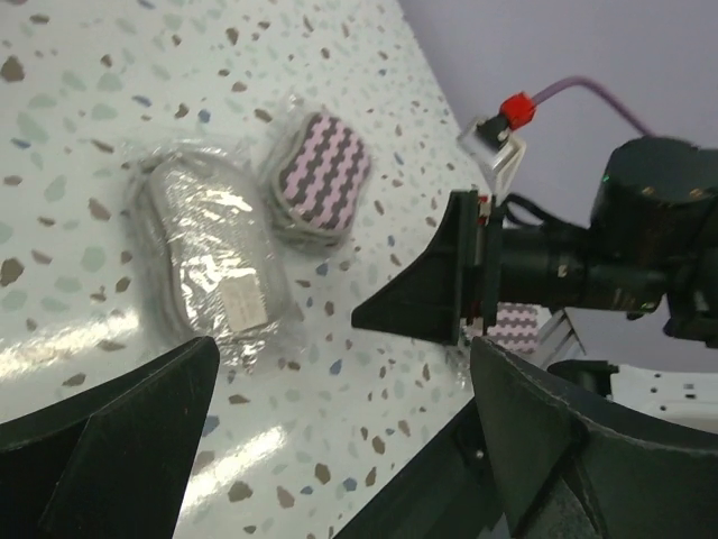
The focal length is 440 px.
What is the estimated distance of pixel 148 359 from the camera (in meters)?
0.326

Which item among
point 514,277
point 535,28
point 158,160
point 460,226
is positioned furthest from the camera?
point 535,28

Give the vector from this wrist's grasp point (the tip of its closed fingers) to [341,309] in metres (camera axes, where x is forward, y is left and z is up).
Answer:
(0.312, 0.018, -0.014)

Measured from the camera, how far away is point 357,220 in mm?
520

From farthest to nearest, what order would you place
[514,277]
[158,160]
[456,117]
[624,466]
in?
[456,117]
[158,160]
[514,277]
[624,466]

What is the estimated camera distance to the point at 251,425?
0.359m

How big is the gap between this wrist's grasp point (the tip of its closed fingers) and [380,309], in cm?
16.6

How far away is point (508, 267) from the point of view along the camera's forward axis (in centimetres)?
30.1

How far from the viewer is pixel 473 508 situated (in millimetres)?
479

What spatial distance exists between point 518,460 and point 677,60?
27.14 inches

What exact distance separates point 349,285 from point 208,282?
7.38 inches

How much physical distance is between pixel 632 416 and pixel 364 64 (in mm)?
651

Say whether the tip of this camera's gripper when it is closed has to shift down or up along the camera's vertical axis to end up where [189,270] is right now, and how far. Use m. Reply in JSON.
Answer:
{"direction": "up", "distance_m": 0.027}

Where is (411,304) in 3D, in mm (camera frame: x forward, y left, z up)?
(306, -31, -22)

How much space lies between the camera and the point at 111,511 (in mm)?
85

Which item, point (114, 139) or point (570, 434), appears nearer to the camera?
point (570, 434)

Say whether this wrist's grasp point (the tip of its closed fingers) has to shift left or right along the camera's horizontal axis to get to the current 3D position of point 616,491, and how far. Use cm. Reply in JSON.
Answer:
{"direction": "right", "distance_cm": 4.6}

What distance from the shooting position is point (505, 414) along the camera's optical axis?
0.113 m

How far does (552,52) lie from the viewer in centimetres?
66.8

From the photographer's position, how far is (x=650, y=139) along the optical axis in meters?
0.254

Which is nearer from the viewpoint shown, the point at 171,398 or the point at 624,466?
the point at 624,466

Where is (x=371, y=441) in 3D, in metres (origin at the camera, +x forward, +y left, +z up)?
(0.430, -0.006, -0.166)

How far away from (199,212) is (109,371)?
130mm

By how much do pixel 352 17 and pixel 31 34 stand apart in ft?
1.457

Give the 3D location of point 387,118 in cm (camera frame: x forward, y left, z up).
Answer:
(63.2, -3.1, 22.4)

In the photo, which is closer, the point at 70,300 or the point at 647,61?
the point at 70,300

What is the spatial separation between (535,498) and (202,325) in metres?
0.266
